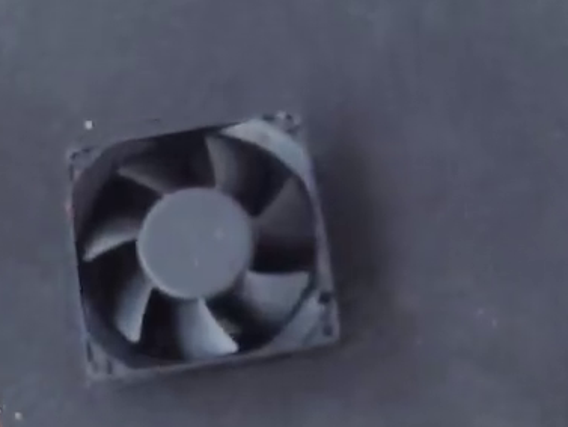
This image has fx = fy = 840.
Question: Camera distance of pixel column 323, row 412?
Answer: 318 millimetres

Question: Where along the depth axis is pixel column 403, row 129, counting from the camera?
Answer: 353 millimetres

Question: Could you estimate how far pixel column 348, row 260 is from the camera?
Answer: 336 millimetres

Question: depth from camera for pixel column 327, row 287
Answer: 300 millimetres

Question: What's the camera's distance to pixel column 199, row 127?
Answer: 319 millimetres

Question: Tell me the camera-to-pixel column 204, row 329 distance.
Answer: 300 millimetres

